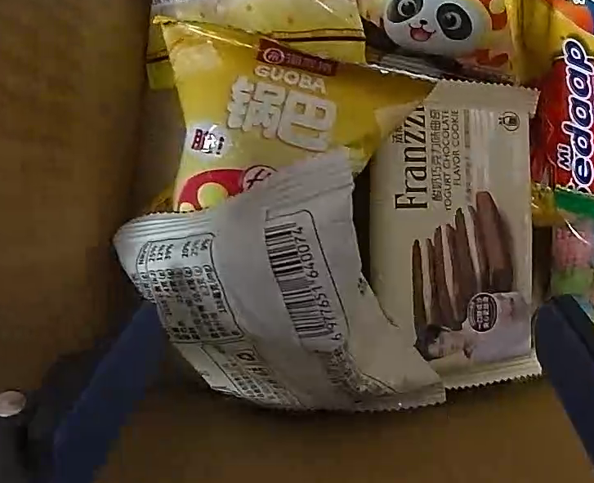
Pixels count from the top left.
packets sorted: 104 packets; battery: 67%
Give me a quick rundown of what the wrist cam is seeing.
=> A pile of packaged snacks sits against a brown cardboard-like surface, including a yellow Guoba bag, a cream Franzzi cookie pack and a white packet with a barcode. Part of a red Mi Sedaap packet and a panda face on another package show near the top and right. Two dark blue gripper fingers come in from the lower left and right.
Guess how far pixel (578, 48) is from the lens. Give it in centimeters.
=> Looks like 16 centimeters.
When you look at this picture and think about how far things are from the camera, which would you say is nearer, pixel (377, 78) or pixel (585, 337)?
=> Going with pixel (585, 337).
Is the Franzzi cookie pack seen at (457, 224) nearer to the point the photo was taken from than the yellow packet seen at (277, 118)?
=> No
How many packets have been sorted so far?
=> 104 packets have been sorted so far.
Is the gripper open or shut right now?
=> Open, fingers spread apart
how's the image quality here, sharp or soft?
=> It's a bit soft and grainy, though the larger print is still readable.
